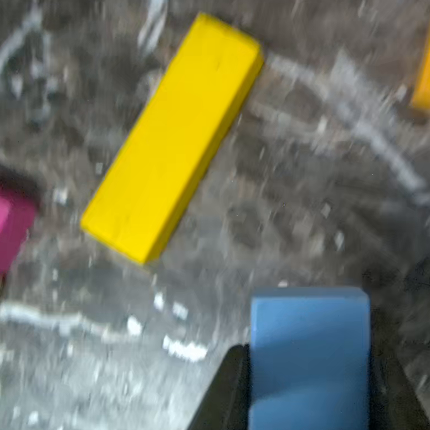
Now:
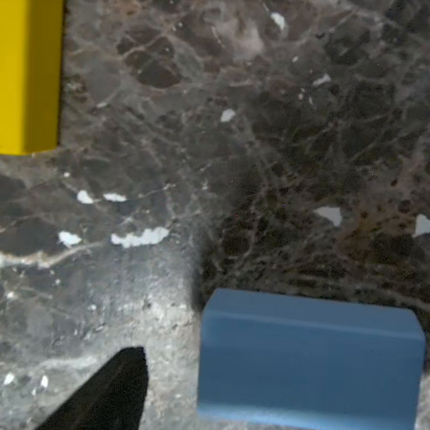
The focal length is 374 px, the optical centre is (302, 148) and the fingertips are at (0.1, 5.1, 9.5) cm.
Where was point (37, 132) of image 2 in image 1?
[158, 246]
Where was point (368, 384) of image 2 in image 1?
out of view
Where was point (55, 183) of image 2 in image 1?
[144, 281]
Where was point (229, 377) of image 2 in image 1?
out of view
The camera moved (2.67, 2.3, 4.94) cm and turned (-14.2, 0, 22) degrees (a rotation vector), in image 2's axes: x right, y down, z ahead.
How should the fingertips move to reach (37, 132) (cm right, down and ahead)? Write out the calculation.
Same point in image 1: (158, 246)
Lens distortion: small
Corrected for the turn = (158, 246) rotated by (14.2, 0, -22) degrees = (193, 197)
Shift in x = 193 - 37 = 156 px
Pixels from centre = 193 - 302 = -109 px
Depth = (focal length * move right - pixels from centre * move ahead) / shift = (374 * 2.67 - (-109) * 4.94) / 156 = (998.58 - (-538.46)) / 156 = 1537.04 / 156 = 9.9 cm
Right of the camera = (x - centre x) * depth / focal length = (37 - 302) * 9.9 / 374 = -7.0 cm
Down from the camera = (y - centre y) * depth / focal length = (132 - 148) * 9.9 / 374 = -0.4 cm
From the fingertips = (right, down, depth) - fingertips = (-7.0, -0.4, 9.9) - (0.1, 5.1, 9.5) = (-7.1, -5.5, 0.4) cm
Would closing now pinch that exact spot? no
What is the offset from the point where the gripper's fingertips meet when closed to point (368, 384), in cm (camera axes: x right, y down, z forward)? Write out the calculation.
Same point in image 1: out of view, so can't triangulate
Estimated depth ~ 9.8 cm
Right of the camera ~ 1.7 cm
Down from the camera ~ 5.8 cm
From the fingertips = (right, down, depth) - fingertips = (1.7, 5.8, 9.8) - (0.1, 5.1, 9.5) = (1.6, 0.7, 0.3) cm
Would closing now pinch that exact spot? yes
